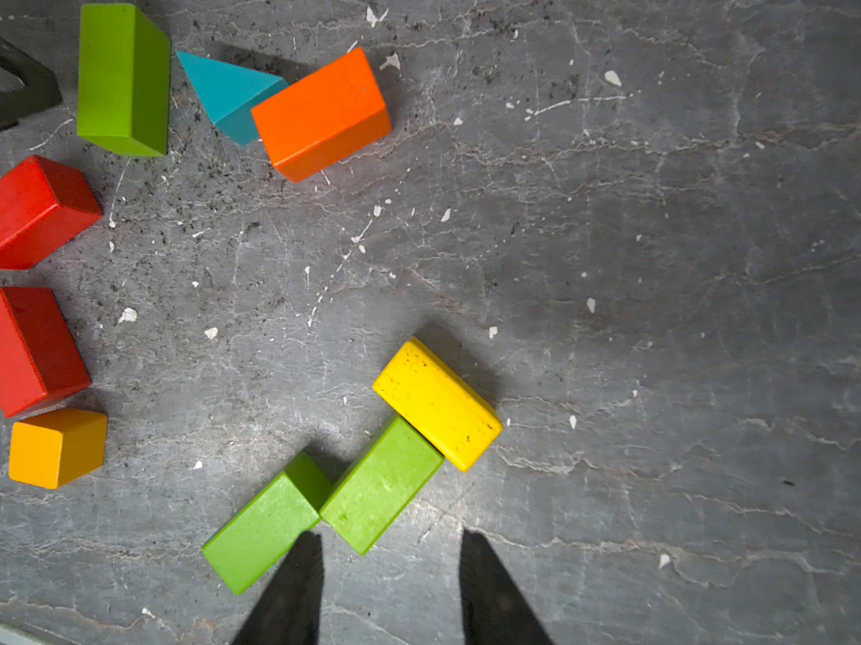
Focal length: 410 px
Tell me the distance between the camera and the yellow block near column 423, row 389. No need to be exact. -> roughly 193 millimetres
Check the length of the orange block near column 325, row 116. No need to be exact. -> roughly 59 millimetres
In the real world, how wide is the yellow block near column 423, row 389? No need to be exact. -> roughly 30 millimetres
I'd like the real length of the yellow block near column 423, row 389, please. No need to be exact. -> roughly 58 millimetres
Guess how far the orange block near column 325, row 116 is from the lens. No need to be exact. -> roughly 191 millimetres
